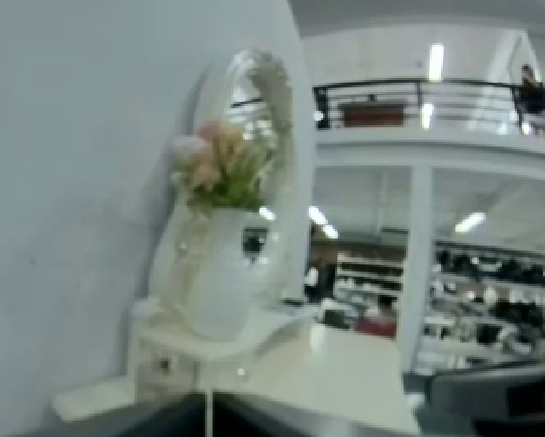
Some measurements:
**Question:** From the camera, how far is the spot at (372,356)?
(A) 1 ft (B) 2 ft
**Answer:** B

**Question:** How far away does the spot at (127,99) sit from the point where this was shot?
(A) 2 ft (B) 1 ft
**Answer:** B

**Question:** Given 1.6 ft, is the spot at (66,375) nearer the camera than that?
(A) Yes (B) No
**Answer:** A

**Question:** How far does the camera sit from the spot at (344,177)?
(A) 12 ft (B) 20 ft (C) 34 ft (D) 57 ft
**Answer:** A

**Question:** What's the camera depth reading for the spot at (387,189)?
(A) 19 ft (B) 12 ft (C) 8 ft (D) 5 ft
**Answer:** B

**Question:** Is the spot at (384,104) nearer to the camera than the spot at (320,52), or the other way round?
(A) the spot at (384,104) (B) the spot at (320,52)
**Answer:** A

